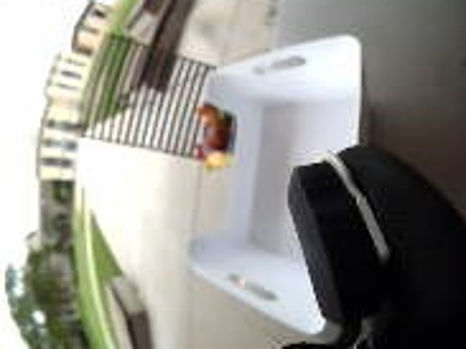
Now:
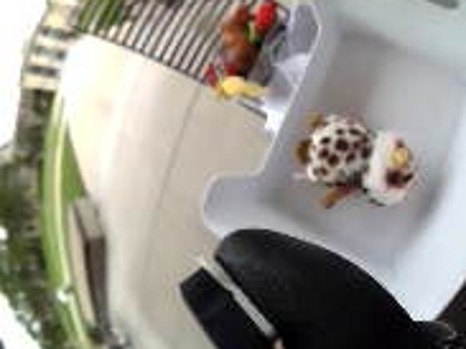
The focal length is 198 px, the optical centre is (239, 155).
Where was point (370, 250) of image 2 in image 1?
hidden
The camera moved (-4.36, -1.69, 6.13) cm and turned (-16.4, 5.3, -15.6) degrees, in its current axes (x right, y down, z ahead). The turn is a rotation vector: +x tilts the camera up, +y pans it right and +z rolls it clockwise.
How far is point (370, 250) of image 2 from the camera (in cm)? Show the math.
Same point in image 1: hidden, so can't triangulate
Depth ≈ 24.2 cm
